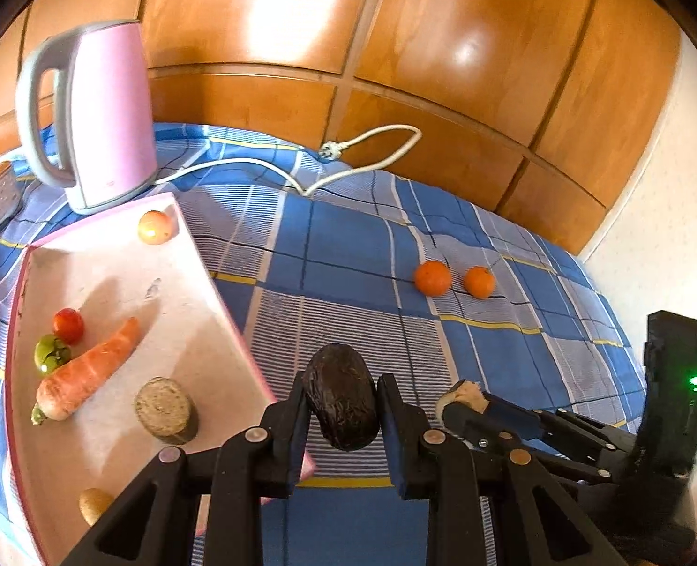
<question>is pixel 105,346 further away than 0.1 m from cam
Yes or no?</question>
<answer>yes</answer>
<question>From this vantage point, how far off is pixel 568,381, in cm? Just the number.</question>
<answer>26.0</answer>
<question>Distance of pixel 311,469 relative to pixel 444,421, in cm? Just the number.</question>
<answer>8.7</answer>
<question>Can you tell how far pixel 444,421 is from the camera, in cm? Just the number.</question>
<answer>15.6</answer>
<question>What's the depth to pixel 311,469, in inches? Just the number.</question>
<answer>4.6</answer>
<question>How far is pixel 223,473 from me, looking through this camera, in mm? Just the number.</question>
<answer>56</answer>
